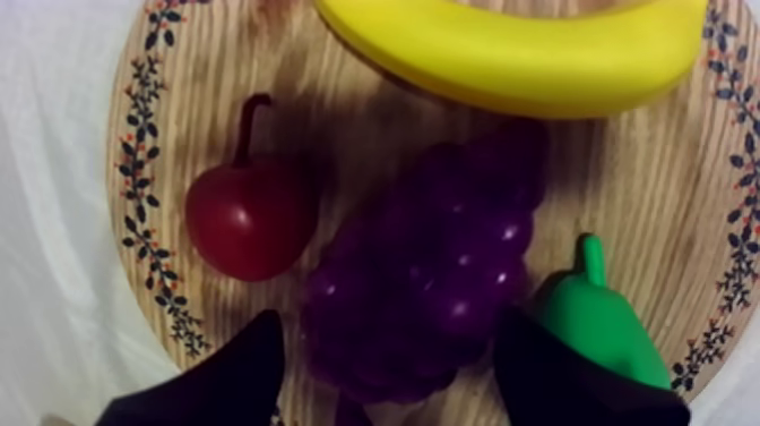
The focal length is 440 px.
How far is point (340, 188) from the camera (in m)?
0.184
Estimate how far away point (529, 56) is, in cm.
13.2
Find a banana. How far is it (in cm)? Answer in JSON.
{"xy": [581, 67], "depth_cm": 12.9}
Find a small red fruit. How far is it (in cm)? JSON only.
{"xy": [251, 203], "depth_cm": 14.7}
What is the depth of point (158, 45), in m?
0.175
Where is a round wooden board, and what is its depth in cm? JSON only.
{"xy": [653, 182], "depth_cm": 15.7}
